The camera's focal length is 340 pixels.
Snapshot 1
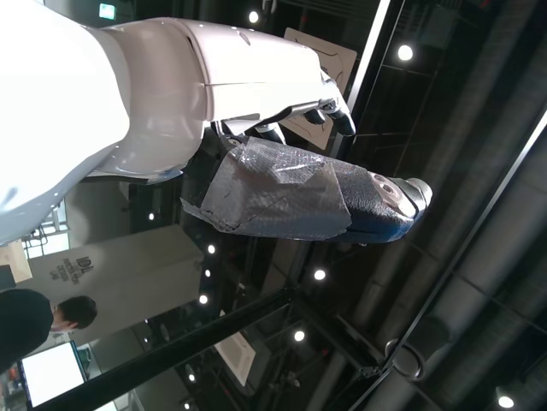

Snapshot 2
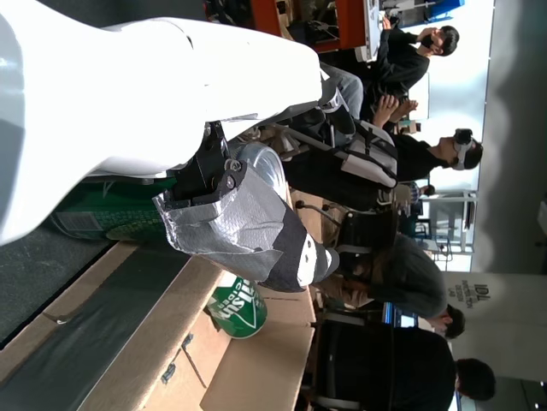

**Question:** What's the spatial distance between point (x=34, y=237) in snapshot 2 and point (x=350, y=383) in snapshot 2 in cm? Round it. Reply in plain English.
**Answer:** 116 cm or so.

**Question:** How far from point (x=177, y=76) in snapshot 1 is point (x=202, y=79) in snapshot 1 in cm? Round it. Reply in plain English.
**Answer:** Somewhere around 1 cm.

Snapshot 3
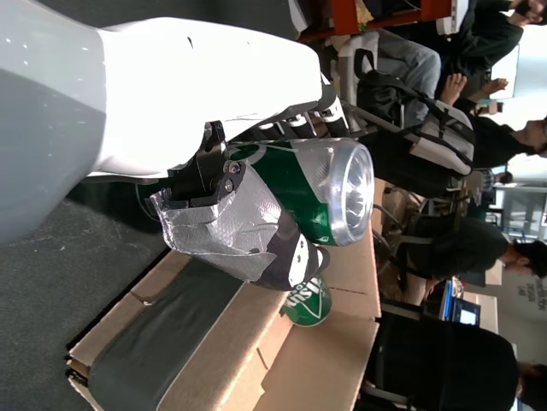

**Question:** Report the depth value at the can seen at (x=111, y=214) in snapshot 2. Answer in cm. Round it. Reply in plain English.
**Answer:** I'd estimate 20 cm.

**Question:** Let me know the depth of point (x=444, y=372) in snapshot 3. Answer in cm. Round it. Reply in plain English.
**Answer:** Its depth is about 101 cm.

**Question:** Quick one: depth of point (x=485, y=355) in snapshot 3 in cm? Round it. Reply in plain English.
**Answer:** Its depth is about 101 cm.

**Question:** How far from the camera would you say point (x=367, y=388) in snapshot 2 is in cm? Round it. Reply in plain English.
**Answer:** Point (x=367, y=388) in snapshot 2 sits about 111 cm away.

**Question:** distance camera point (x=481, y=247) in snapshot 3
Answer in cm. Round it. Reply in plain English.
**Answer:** The camera is 148 cm from point (x=481, y=247) in snapshot 3.

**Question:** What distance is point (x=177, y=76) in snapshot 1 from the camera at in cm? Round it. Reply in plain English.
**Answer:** The camera is 13 cm from point (x=177, y=76) in snapshot 1.

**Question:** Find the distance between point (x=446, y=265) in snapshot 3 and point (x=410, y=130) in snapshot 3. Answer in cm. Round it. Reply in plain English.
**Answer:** My estimate is 81 cm.

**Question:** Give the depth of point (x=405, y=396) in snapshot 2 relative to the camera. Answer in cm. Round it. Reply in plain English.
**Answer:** The depth is 106 cm.

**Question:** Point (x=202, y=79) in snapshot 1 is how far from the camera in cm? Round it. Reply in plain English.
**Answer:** Approximately 13 cm.

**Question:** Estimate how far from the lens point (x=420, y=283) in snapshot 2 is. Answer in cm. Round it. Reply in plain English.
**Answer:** 118 cm.

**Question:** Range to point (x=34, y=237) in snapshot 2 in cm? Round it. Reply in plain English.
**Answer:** The camera is 20 cm from point (x=34, y=237) in snapshot 2.

